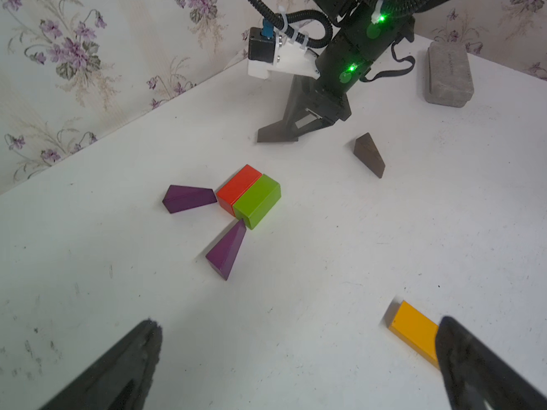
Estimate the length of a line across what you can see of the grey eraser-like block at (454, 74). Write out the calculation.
Actual span ≈ 7.1 cm
Edges: (429, 73), (471, 75)
Span in the image = sqrt((471 - 429)^2 + (75 - 73)^2) = 42 px
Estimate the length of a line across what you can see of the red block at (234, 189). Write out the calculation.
Actual span ≈ 6.3 cm
Edges: (223, 208), (250, 166)
Span in the image = sqrt((250 - 223)^2 + (208 - 166)^2) = 50 px
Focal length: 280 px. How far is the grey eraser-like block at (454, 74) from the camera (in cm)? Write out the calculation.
Distance = focal length * actual span / span in the image = 280 * 7.1 / 42 = 47.3 cm
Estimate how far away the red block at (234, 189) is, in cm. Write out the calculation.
Distance = focal length * actual span / span in the image = 280 * 6.3 / 50 = 35.3 cm
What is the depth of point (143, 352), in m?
0.087
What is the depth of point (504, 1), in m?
0.587
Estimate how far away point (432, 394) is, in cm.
25.6
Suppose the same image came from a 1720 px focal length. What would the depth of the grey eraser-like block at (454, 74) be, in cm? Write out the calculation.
Distance = focal length * actual span / span in the image = 1720 * 7.1 / 42 = 290.8 cm
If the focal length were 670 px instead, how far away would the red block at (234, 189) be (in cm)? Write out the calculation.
Distance = focal length * actual span / span in the image = 670 * 6.3 / 50 = 84.4 cm
